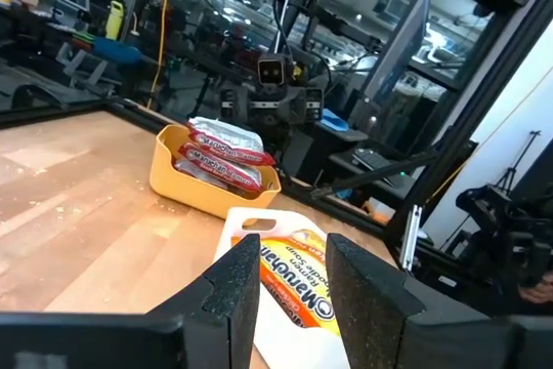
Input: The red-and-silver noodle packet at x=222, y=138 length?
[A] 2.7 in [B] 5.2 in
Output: [B] 5.2 in
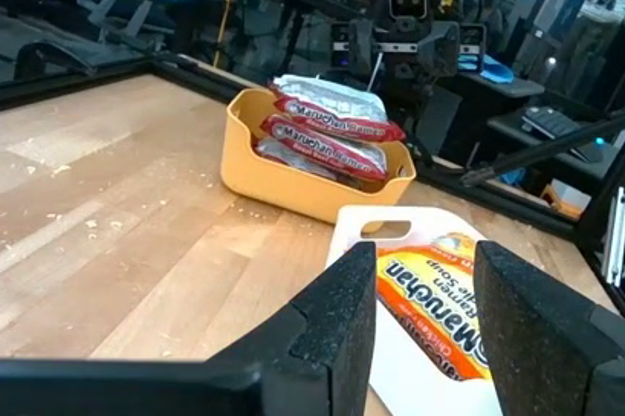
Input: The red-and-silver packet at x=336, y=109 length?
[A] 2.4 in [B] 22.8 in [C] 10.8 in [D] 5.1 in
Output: [D] 5.1 in
